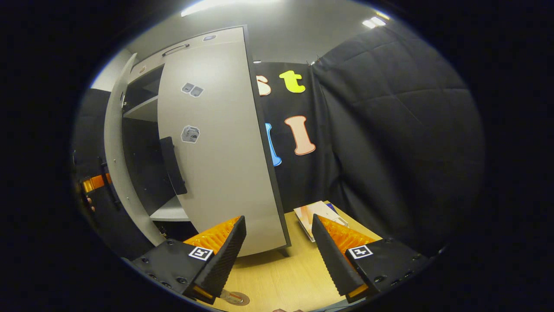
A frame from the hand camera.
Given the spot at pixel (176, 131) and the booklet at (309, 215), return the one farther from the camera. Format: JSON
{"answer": "booklet at (309, 215)"}
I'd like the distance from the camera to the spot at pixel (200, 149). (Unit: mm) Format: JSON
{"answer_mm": 291}
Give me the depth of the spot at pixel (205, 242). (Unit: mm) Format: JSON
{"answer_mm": 80}
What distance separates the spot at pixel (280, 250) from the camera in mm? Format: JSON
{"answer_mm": 514}
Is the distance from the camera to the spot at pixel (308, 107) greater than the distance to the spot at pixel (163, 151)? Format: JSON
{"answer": true}
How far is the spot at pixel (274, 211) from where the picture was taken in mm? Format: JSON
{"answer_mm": 377}
